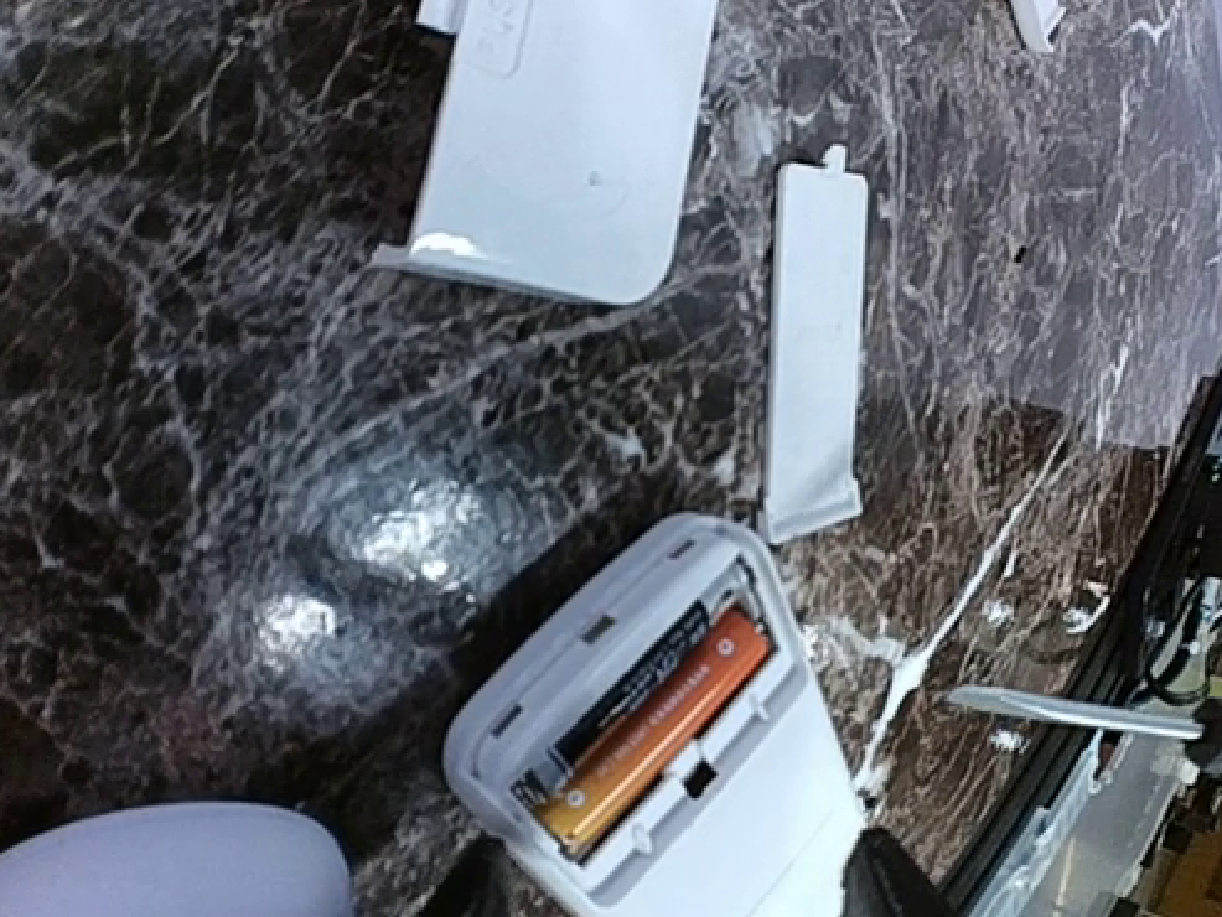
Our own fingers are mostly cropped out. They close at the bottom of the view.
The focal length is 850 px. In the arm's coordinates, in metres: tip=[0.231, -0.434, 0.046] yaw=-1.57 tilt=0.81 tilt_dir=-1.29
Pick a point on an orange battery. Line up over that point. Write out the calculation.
Orange battery: pixel (630, 754)
Where the gripper would land: (600, 819)
Error right in the picture: about 0.006 m
Error up in the picture: about 0.008 m
Picture right, in the arm's axes = (cos(yaw), sin(yaw)) = (cos(-1.57), sin(-1.57)) = (0.001, -1.000)
Picture up, in the arm's axes = (-sin(yaw), cos(yaw)) = (1.000, 0.001)
Move = error right * picture right + error up * picture up = 0.006 * (0.001, -1.000) + 0.008 * (1.000, 0.001) = (0.008, -0.006) m
Target = tip + move = (0.231, -0.434) + (0.008, -0.006) = (0.239, -0.440) m
Length of the move = sqrt(0.008^2 + (-0.006)^2) = 0.010 m
Lined up already (within 0.02 m)? 0.010 < 0.02, so yes
